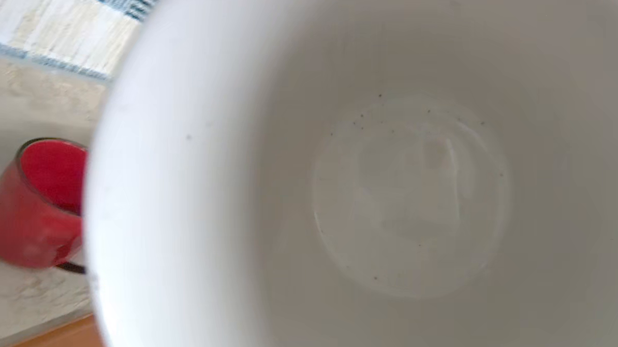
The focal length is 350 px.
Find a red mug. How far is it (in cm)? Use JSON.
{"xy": [27, 221], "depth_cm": 29.4}
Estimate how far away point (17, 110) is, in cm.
41.7
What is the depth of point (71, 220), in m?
0.299
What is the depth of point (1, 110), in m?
0.400
